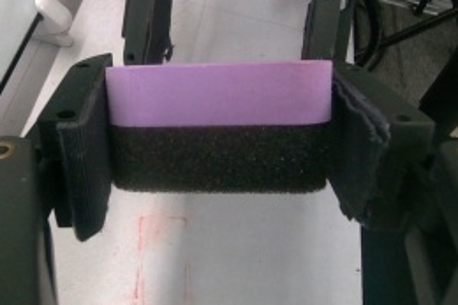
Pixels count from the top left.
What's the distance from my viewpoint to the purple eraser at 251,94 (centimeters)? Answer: Approximately 8.6 cm.
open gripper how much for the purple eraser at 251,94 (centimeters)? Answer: 1.4 cm, roughly.
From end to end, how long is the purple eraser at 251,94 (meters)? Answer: I'd guess 0.051 m.
